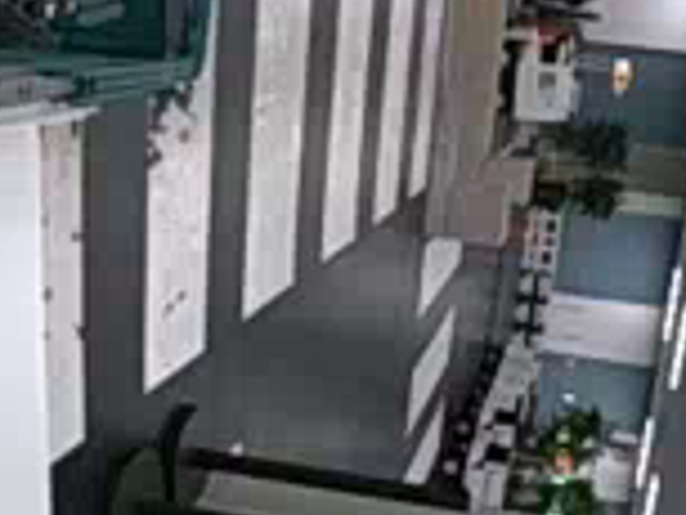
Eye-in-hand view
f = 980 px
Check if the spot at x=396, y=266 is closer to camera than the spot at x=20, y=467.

no

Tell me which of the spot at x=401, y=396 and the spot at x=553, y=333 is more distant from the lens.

spot at x=553, y=333

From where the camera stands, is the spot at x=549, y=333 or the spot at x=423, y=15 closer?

spot at x=423, y=15

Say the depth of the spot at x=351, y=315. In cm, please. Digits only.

502

